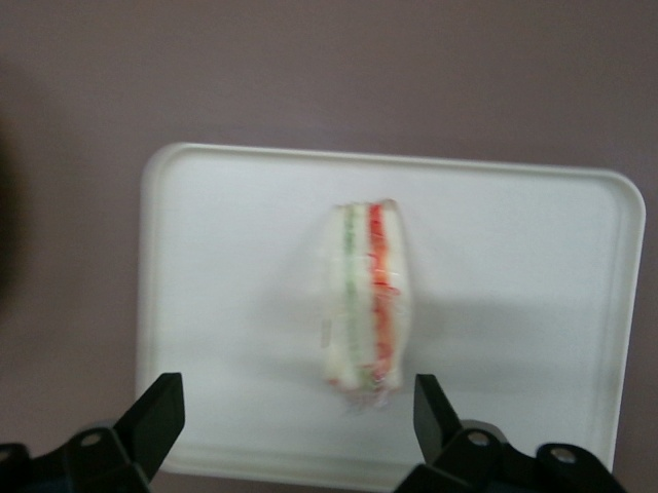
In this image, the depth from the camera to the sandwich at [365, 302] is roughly 29.2 cm.
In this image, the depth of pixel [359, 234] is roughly 30.2 cm.
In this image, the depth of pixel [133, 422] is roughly 11.4 cm.
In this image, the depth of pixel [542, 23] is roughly 29.4 cm.
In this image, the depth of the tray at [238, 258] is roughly 31.5 cm.
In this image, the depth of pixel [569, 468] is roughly 9.1 cm.
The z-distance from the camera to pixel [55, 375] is 32.7 cm.
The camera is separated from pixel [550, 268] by 30.5 cm.
